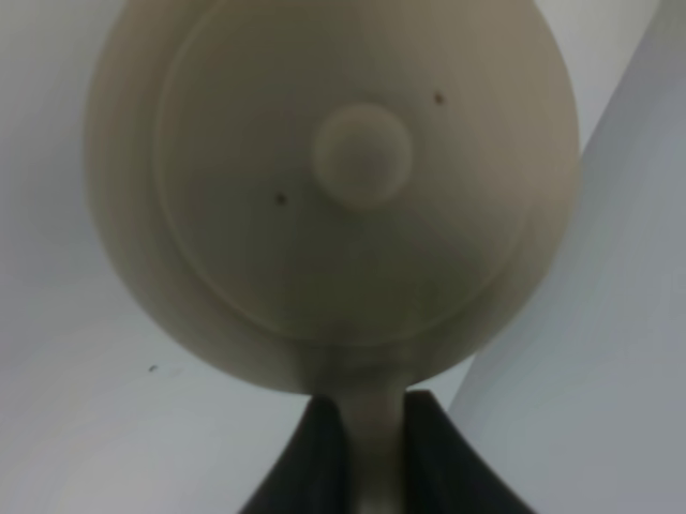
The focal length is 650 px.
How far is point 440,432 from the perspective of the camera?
0.098m

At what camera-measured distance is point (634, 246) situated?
41.6cm

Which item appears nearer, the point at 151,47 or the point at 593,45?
the point at 151,47

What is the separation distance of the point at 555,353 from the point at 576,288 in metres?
0.054

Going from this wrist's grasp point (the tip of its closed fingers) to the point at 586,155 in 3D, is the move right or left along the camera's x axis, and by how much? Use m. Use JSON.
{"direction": "right", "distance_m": 0.147}

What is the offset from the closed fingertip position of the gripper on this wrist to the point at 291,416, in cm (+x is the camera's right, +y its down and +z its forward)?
(-3.4, 6.2, 25.9)

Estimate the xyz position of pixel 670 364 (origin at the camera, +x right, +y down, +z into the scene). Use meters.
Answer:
(0.210, 0.069, 0.427)

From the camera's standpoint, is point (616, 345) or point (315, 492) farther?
point (616, 345)

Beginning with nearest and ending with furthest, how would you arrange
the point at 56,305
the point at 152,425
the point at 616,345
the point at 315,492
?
the point at 315,492 → the point at 56,305 → the point at 152,425 → the point at 616,345

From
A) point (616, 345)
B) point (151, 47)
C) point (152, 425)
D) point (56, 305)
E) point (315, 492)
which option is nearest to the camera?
point (315, 492)

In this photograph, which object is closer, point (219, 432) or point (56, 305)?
point (56, 305)

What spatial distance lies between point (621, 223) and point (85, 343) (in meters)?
0.324

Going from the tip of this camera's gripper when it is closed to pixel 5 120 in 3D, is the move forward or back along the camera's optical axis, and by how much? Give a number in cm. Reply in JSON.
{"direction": "forward", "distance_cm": 5.8}

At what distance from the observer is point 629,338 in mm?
435

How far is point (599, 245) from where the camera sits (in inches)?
16.82

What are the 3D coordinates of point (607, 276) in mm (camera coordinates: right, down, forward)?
(171, 12, 431)

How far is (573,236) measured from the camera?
1.419 ft

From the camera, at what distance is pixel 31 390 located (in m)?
0.244

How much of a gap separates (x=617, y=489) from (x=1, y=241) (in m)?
0.434

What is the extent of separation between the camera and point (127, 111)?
184mm

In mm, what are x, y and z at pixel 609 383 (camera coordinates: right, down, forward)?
(181, 86, 451)

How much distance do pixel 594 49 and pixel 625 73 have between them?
48 mm

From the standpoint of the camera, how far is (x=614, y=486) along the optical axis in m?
0.468

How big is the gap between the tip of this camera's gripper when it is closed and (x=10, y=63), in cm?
12.9

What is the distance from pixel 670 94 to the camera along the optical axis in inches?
14.95

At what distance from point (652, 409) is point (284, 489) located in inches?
16.58

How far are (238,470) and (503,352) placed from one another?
22.1 cm
